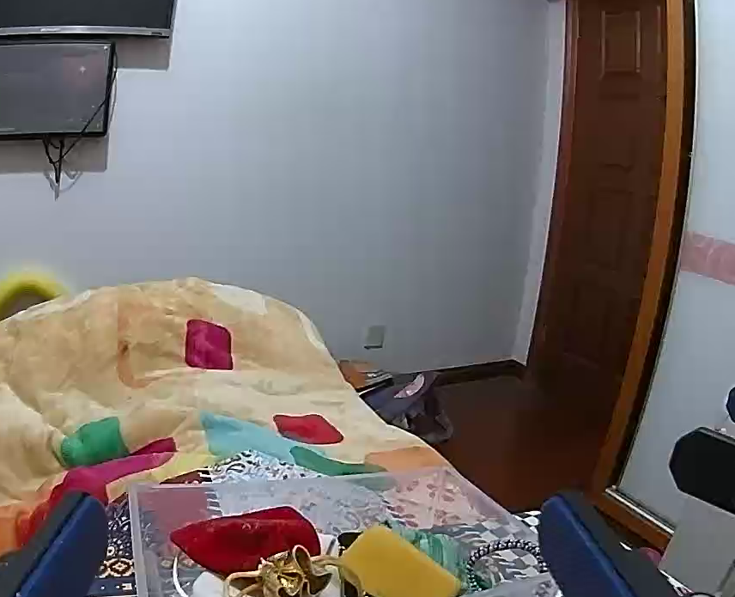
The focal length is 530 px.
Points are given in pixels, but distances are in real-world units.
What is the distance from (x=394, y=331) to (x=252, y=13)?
133.6cm

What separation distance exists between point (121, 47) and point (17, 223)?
622mm

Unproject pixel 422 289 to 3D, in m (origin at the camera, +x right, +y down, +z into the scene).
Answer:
(0.229, -0.041, 2.181)

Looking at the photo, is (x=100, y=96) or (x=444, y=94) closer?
(x=100, y=96)

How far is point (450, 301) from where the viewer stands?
2.28m

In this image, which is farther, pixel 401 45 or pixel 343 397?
pixel 401 45

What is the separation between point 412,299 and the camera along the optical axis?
216.3 cm

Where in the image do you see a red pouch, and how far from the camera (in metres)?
(252, 535), 0.235 metres

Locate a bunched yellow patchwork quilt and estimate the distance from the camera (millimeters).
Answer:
(144, 411), 656 millimeters

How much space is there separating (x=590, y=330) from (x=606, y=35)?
4.333 ft

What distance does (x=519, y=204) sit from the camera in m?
2.35

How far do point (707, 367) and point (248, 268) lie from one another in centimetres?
145.1

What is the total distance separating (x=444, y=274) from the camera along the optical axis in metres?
2.22

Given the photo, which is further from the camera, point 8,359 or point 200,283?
point 200,283

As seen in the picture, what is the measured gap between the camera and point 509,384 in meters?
2.44

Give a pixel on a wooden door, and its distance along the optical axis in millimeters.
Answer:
(608,222), 2070 millimeters

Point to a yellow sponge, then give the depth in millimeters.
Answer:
[406,569], 261 millimeters

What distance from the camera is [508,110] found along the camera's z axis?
2.19m

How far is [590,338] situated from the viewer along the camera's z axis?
2170mm

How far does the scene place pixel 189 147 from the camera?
1.56 m

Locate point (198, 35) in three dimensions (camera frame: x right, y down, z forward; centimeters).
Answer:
(-51.4, -84.7, 147.1)
